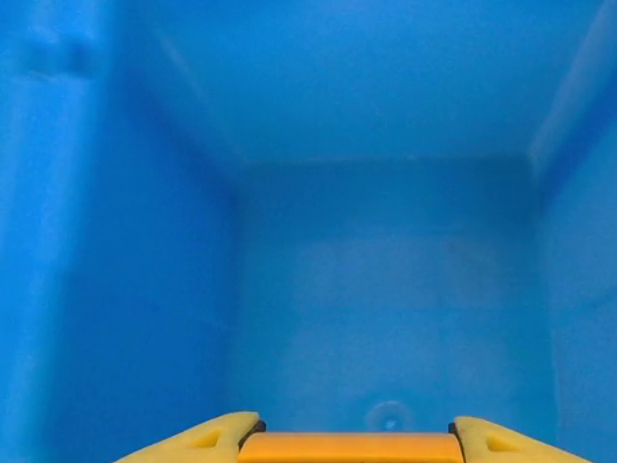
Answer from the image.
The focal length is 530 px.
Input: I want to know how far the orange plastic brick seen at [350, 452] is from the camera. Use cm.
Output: 6.6 centimeters
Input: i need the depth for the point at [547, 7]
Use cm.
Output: 14.0 centimeters
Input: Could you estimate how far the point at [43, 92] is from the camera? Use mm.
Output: 130 millimeters
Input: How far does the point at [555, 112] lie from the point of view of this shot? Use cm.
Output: 17.7 centimeters
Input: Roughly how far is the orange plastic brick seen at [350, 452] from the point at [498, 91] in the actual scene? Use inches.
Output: 5.8 inches
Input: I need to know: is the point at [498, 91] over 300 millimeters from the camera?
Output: no
